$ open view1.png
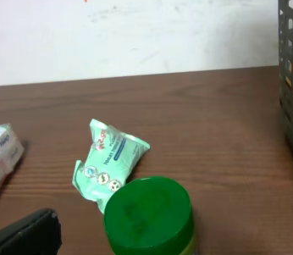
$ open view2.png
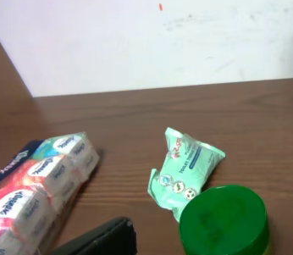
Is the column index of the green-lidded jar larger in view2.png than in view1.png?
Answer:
Yes.
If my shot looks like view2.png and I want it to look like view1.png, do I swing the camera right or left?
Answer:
Right.
